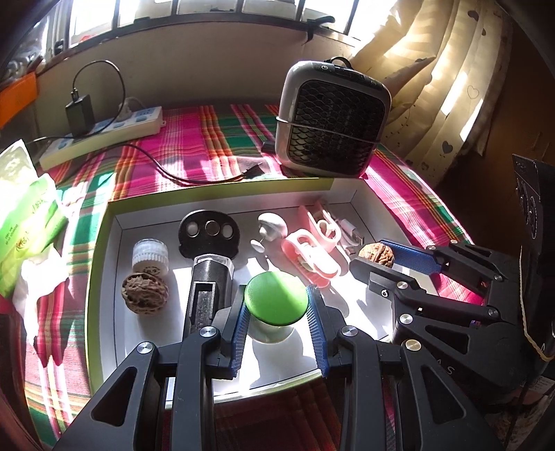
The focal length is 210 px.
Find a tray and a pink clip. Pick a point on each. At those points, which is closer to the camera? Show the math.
Tray: at (272, 367), depth ≈ 11.8 cm
Pink clip: at (301, 245), depth ≈ 15.9 cm
Comparison: 11.8 < 15.9
Closer to the camera: tray
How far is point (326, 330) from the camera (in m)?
0.079
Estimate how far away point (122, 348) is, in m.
0.101
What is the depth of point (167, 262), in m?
0.133
